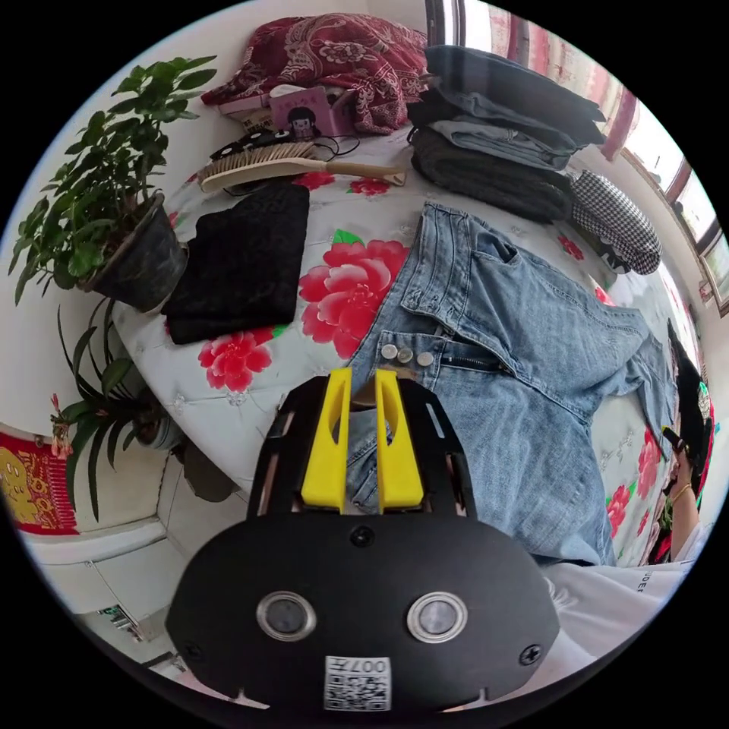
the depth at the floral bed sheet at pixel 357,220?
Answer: about 31.0 centimeters
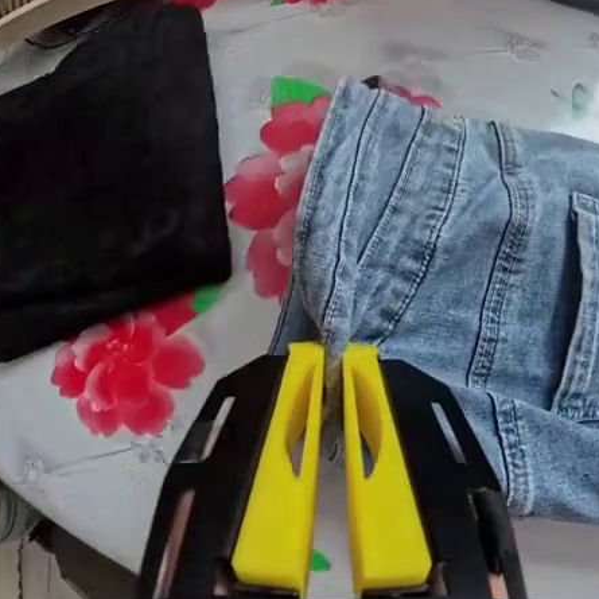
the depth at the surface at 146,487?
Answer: about 22.1 centimeters
